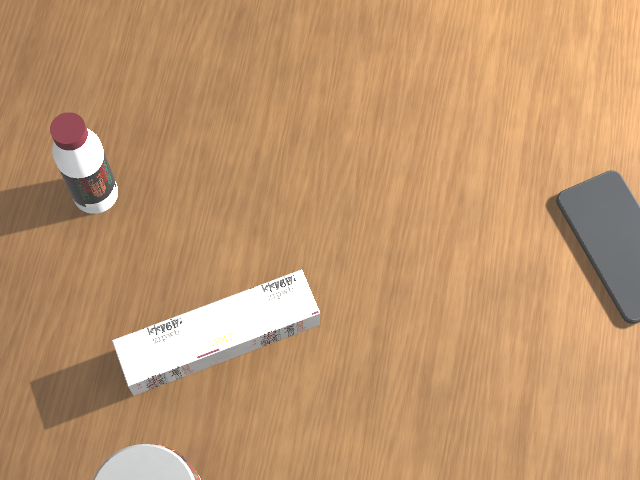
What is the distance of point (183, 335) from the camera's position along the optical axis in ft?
3.41

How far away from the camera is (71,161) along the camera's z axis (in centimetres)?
102.0

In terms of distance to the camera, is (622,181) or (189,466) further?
(622,181)

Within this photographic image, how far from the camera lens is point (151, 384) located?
1.04 m

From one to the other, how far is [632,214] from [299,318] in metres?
0.34

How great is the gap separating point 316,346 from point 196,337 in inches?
4.42

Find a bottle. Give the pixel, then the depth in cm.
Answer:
[83,164], 102.6 cm

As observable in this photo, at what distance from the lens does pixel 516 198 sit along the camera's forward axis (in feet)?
3.70

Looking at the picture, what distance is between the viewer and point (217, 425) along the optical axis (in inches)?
41.21

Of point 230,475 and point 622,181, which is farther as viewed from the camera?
point 622,181

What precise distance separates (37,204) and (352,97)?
0.32 meters

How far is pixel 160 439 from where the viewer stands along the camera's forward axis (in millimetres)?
1042

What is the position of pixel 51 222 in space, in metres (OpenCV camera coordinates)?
(-0.255, -0.017, 1.116)

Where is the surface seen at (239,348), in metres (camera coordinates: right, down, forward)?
(-0.072, 0.097, 1.049)

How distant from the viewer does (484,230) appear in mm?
1116

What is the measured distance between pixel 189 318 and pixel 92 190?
0.15m

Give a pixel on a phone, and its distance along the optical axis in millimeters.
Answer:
(608,235), 1106 millimeters

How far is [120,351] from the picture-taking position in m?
1.03

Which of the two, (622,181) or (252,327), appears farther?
(622,181)
